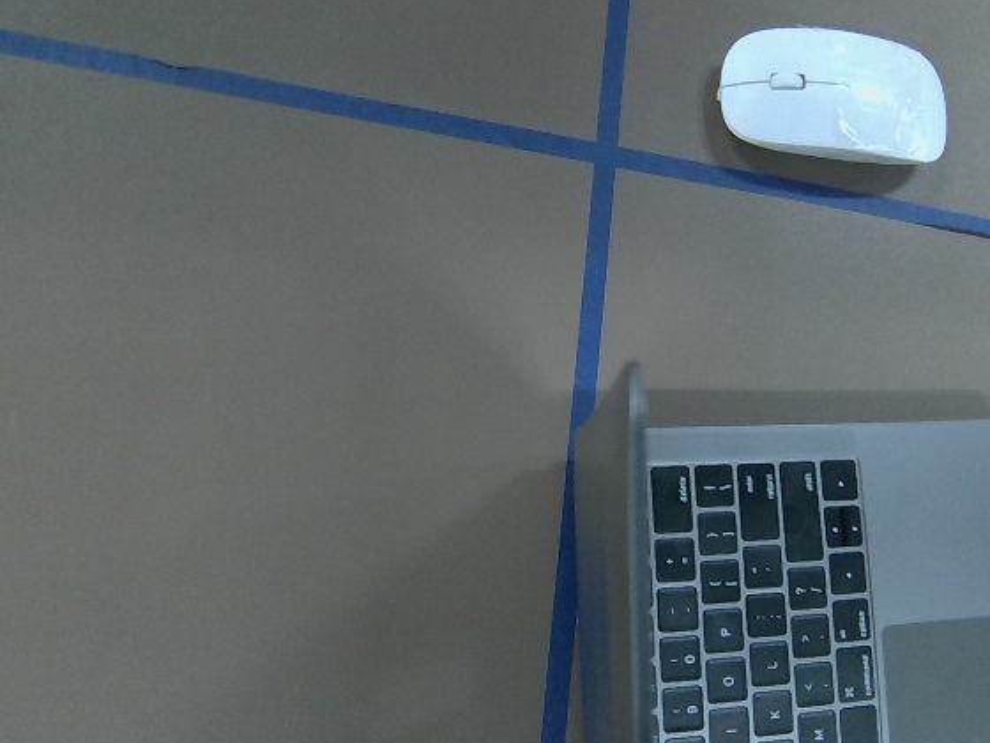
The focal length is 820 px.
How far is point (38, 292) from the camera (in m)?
0.31
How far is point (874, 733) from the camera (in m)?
0.33
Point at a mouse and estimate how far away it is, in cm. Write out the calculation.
Pixel: (803, 91)
Endpoints: (722, 77), (944, 110)
Apparent span = sqrt((944 - 722)**2 + (110 - 77)**2) = 224 px
Actual span ~ 10.7 cm
Depth = focal length * actual span / apparent span = 820 * 10.7 / 224 = 39.2 cm
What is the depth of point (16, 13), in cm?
32.2
